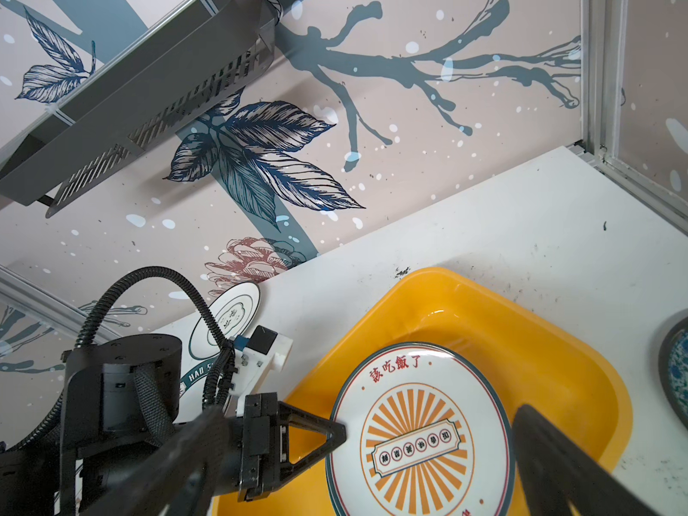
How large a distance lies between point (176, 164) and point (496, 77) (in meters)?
0.573

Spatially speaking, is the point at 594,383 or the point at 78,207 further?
the point at 78,207

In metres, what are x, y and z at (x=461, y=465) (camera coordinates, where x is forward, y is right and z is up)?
(0.257, 0.108, -0.177)

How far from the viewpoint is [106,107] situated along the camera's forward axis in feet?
1.092

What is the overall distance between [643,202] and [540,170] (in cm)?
15.6

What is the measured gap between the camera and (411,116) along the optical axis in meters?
0.489

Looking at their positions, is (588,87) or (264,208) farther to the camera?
(264,208)

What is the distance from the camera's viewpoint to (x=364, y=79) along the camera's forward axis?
1.508 ft

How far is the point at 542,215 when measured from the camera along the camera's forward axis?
412 mm

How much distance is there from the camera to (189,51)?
0.299 meters

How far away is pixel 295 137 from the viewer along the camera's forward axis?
52.2cm

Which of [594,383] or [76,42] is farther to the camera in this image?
[76,42]

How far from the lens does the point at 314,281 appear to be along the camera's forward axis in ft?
1.962

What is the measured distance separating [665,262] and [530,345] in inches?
7.25

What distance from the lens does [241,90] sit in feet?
1.576

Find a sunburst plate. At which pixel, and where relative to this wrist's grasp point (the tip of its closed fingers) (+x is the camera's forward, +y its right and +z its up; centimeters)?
(418, 437), offset (19.3, 6.7, -11.9)

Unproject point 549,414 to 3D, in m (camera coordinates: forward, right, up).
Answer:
(0.261, 0.197, -0.140)

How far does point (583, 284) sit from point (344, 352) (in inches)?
11.76
